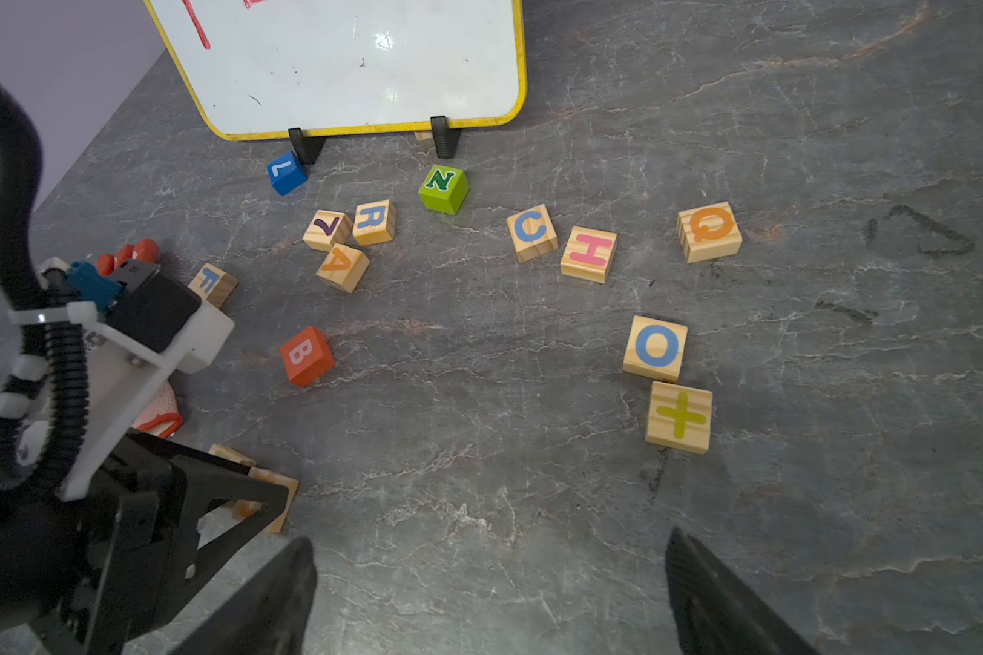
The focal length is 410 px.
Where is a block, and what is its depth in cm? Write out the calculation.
Position in the image: (681, 407)
Endpoints: (674, 447), (685, 387)
Size in the image = sqrt((685 - 674)^2 + (447 - 387)^2) = 61 px
True size: about 3.1 cm
Depth = focal length * true size / size in the image = 410 * 3.1 / 61 = 20.8 cm
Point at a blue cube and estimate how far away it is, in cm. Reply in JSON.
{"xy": [286, 175], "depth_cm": 38.2}
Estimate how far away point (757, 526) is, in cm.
19.9
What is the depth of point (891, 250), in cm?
23.7
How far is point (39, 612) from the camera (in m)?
0.148
